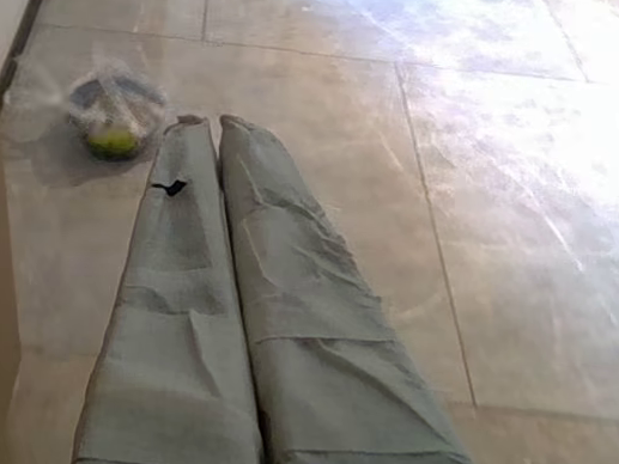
The surface at (x=562, y=444) has a depth from the camera of 111.4 centimeters.
The surface at (x=163, y=36) appears at a camera distance of 161.0 centimeters.
The surface at (x=18, y=266) appears at a camera distance of 111.4 centimeters.
Relative to the surface at (x=545, y=461), the surface at (x=201, y=24) is further back by 57.6 centimeters.
